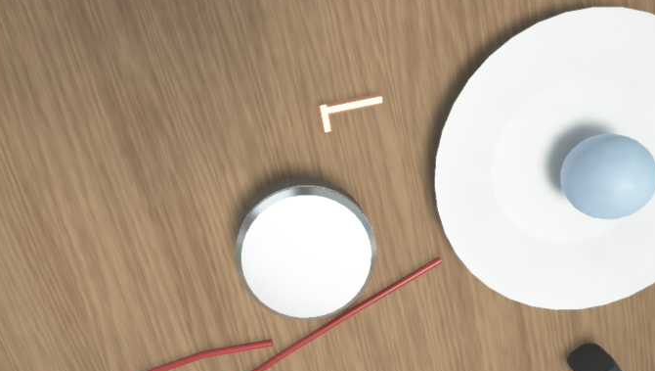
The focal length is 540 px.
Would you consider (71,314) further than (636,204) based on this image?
Yes

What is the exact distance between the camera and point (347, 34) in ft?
1.077

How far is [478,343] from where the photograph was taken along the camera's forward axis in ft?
1.261

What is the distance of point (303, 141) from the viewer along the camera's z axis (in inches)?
13.42

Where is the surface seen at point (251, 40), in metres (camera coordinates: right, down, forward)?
(-0.045, -0.086, 0.324)

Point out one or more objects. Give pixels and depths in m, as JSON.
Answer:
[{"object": "ball", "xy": [609, 176], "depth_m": 0.308}, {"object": "can", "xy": [305, 249], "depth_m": 0.321}, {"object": "hex key", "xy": [344, 108], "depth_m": 0.332}, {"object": "plate", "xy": [535, 134], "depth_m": 0.348}]

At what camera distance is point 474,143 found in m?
0.339

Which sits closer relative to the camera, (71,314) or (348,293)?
(348,293)

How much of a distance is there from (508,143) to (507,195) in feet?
0.111

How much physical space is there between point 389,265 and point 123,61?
8.31 inches

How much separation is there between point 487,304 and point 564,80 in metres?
0.155

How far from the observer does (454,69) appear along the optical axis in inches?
13.32

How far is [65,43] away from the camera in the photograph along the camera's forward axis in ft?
1.036

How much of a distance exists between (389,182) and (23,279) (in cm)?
24.5

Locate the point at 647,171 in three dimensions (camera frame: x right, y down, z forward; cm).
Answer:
(17.7, -0.7, 30.8)

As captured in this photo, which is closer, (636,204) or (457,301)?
(636,204)

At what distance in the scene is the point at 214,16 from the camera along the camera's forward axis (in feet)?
1.048

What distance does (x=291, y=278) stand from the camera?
1.064ft
